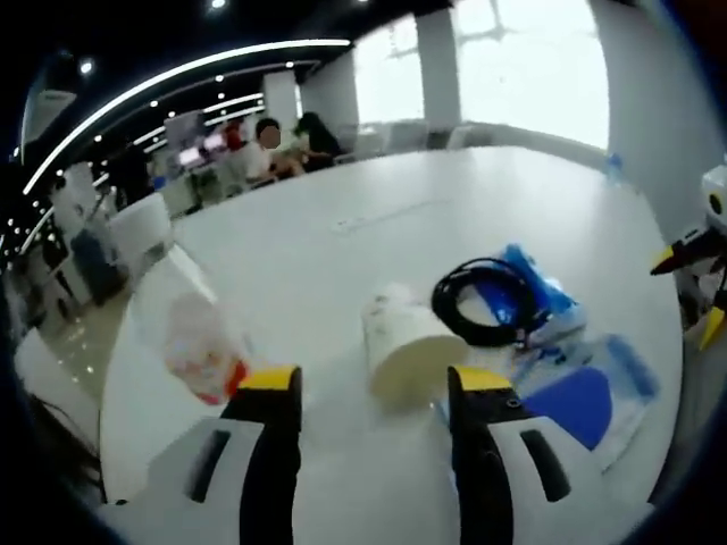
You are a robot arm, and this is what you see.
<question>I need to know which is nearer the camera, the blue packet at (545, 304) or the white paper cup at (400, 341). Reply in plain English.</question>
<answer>Of the white paper cup at (400, 341) and the blue packet at (545, 304), the one nearer the lens is the white paper cup.</answer>
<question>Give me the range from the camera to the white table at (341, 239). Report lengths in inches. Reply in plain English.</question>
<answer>Seen from the camera, the white table at (341, 239) lies at a depth of 15.4 inches.</answer>
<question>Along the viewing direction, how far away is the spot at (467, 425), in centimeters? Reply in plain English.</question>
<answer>Relative to the camera, the spot at (467, 425) sits at a depth of 6.5 centimeters.</answer>
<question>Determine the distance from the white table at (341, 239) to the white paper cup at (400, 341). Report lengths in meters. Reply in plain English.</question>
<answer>The estimated distance from the white paper cup at (400, 341) to the white table at (341, 239) is 0.281 meters.</answer>
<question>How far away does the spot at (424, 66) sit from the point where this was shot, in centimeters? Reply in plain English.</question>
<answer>Looking through the camera, the spot at (424, 66) is about 236.2 centimeters away.</answer>
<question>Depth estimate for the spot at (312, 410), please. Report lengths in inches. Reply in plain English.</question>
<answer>From the lens, the spot at (312, 410) is about 6.3 inches away.</answer>
